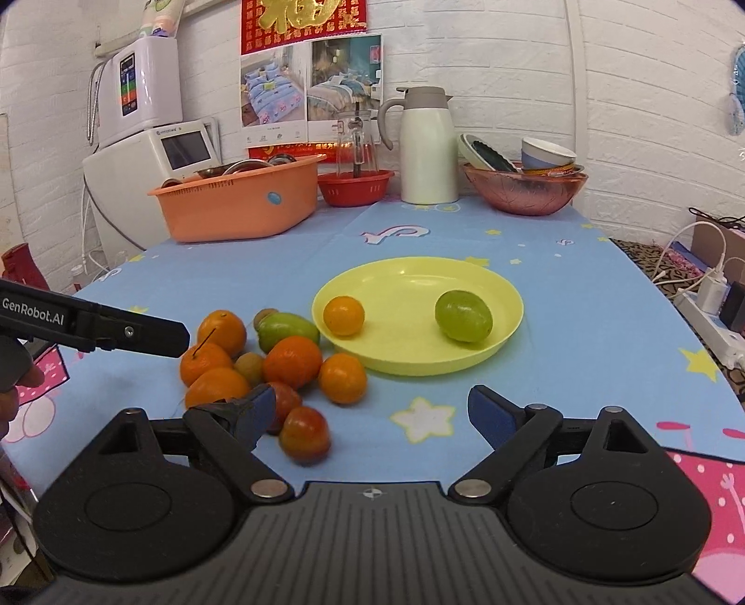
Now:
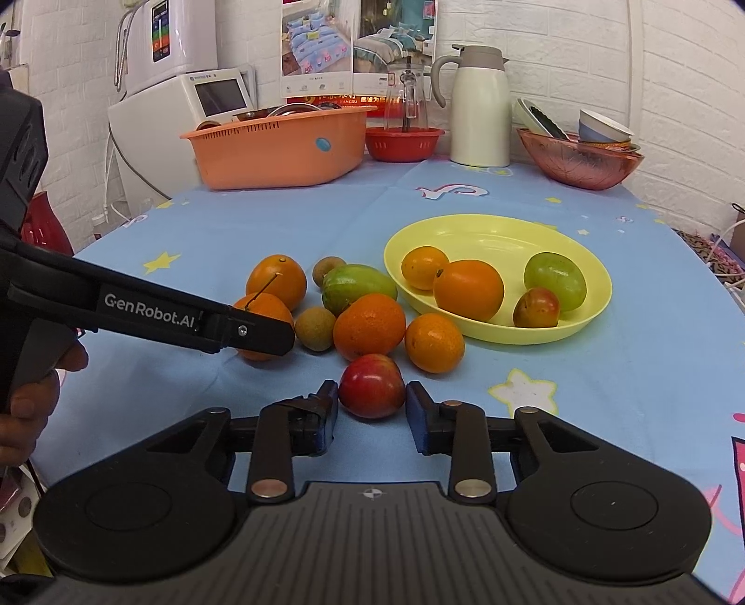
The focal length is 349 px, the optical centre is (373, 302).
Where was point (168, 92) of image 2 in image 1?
[137, 147]
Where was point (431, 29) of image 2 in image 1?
[378, 73]
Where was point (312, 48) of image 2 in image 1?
[269, 98]
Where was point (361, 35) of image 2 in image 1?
[313, 84]
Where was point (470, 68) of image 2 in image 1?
[414, 109]
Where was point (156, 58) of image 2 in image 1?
[125, 112]
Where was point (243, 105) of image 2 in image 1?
[208, 156]
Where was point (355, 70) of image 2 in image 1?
[309, 118]
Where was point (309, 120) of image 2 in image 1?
[260, 177]
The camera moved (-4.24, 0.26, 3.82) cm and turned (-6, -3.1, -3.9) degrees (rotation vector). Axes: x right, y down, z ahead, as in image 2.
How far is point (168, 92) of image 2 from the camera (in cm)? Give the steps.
Match in image 1: (137, 147)
Lens distortion: too large to triangulate
Estimated depth ≈ 62.4 cm
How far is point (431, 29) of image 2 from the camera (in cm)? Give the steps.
Match in image 1: (378, 73)
Lens distortion: too large to triangulate
Estimated depth ≈ 57.9 cm
